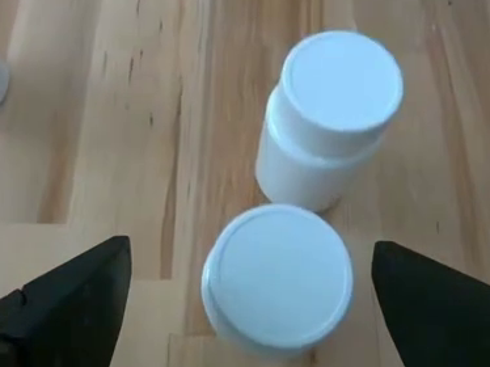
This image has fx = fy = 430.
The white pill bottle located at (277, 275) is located 8 millimeters from the end effector's fingertips.
